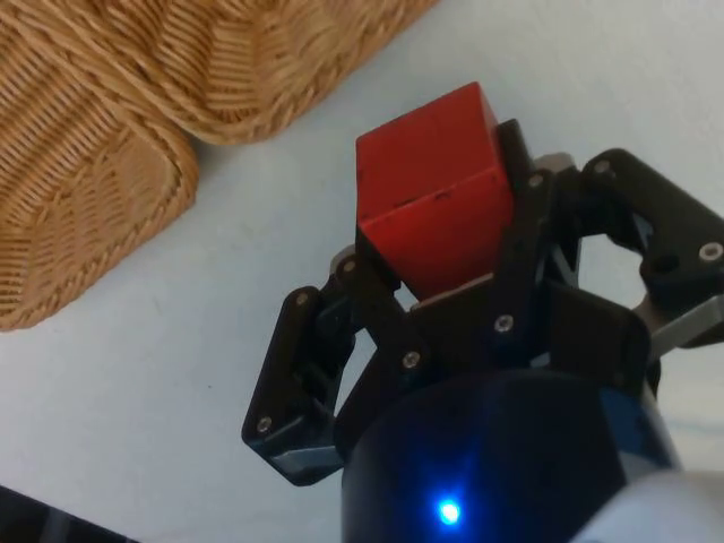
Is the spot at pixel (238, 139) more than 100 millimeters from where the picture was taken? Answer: yes
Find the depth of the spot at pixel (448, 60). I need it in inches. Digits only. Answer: 14.4
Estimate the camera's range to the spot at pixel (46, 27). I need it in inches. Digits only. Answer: 11.2
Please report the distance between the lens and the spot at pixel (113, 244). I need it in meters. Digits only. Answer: 0.363
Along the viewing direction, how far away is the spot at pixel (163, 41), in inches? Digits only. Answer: 12.1
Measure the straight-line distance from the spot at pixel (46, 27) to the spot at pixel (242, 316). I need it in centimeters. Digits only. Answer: 25.3
